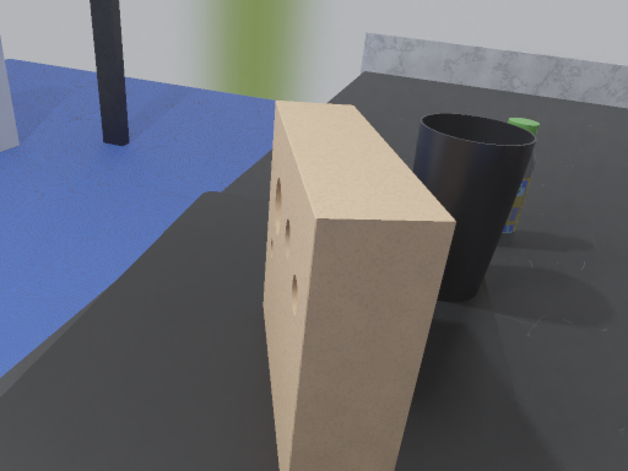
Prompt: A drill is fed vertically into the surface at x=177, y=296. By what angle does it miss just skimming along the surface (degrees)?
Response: 90°

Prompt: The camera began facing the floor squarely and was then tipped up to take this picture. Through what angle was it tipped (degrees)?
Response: 63°

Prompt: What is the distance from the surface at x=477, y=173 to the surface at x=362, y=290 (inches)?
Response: 9 inches

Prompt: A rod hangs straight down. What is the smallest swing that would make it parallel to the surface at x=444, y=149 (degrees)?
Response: 2°

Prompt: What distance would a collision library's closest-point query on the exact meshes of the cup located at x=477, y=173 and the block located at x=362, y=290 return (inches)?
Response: 3 inches

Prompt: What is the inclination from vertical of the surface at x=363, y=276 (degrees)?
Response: 0°

